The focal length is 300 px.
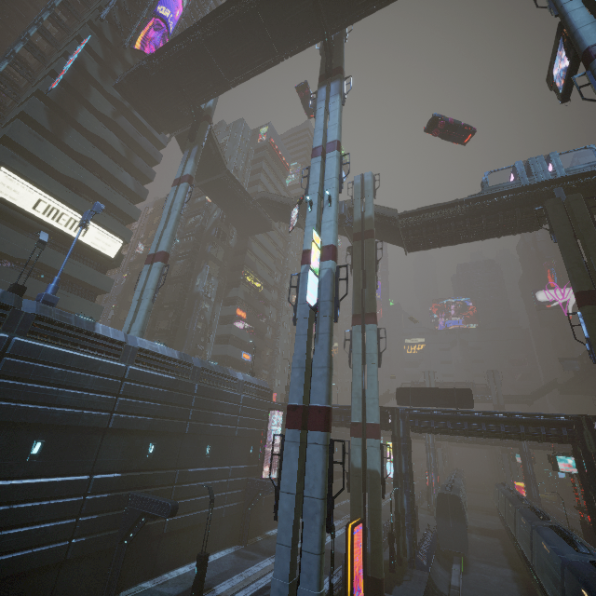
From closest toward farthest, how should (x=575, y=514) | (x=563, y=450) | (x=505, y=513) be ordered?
(x=505, y=513) → (x=563, y=450) → (x=575, y=514)

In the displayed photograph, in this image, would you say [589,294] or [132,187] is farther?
[132,187]

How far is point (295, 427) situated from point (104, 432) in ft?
38.4

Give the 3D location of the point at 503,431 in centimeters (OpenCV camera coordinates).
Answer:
(1694, 1102, 2458)

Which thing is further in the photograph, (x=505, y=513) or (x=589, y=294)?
(x=505, y=513)

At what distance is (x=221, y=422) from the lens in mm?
25344

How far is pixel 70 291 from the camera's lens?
27.9m

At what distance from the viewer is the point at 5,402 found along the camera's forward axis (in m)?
13.4

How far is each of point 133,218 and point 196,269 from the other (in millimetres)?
11113

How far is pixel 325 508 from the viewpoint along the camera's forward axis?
12250 mm

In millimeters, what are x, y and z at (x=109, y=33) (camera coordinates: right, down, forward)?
(-21001, -29506, 33188)

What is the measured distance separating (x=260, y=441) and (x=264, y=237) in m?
34.8

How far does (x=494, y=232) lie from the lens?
28.3 meters

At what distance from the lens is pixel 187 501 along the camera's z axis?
70.3 ft

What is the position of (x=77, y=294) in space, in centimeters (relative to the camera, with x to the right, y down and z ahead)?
(-2102, -31, 2844)

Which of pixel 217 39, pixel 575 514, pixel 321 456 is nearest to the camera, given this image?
pixel 321 456

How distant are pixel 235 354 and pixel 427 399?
2561cm

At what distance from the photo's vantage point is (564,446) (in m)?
44.0

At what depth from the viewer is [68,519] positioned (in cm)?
1515

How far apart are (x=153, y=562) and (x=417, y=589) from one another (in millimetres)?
17823

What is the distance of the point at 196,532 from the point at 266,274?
37970 millimetres

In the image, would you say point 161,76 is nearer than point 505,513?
Yes

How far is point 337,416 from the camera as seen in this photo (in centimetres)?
3112
